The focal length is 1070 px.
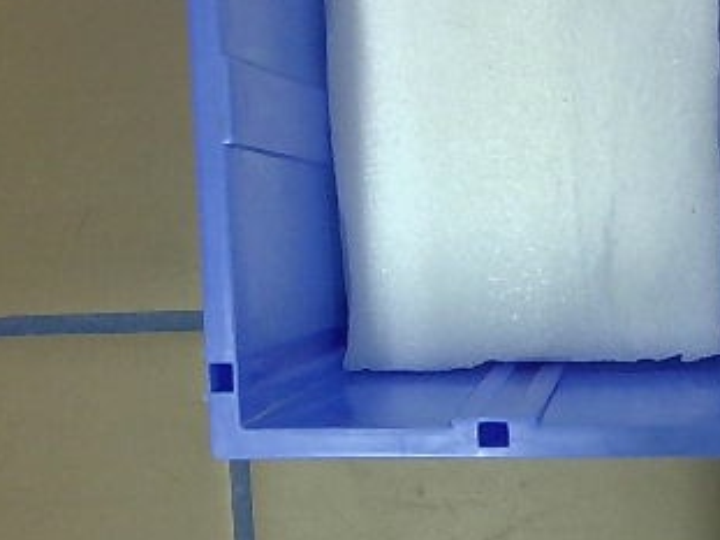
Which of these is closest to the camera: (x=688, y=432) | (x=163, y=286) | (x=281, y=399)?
(x=688, y=432)

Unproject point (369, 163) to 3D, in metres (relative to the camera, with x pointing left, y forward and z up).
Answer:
(-0.004, 0.471, 0.046)

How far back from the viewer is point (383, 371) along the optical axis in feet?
1.564

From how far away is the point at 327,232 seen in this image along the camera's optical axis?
1.552ft

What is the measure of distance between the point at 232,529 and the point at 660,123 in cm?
28.1

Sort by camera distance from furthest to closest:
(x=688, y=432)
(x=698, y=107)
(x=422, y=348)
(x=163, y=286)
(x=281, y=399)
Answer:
(x=163, y=286), (x=422, y=348), (x=698, y=107), (x=281, y=399), (x=688, y=432)

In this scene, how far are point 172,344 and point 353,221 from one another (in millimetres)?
121

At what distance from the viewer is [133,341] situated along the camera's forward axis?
54.0 cm

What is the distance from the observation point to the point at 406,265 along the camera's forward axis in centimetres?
46.9

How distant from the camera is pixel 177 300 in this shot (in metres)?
0.534

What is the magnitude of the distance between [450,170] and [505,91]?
0.041 m

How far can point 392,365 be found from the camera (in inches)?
18.58

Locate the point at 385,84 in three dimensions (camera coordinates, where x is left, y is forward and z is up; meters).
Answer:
(-0.011, 0.469, 0.079)

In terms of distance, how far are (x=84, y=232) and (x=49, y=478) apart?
0.405ft

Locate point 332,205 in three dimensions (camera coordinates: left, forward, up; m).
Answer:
(0.012, 0.481, 0.028)

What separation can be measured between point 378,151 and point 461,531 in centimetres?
18.3

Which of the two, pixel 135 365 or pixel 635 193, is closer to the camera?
pixel 635 193

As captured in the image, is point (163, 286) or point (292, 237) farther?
point (163, 286)

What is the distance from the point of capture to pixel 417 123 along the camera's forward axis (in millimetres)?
466

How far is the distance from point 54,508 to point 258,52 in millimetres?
272

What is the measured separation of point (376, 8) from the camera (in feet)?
1.539

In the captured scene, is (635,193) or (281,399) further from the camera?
(635,193)

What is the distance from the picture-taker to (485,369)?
18.23 inches
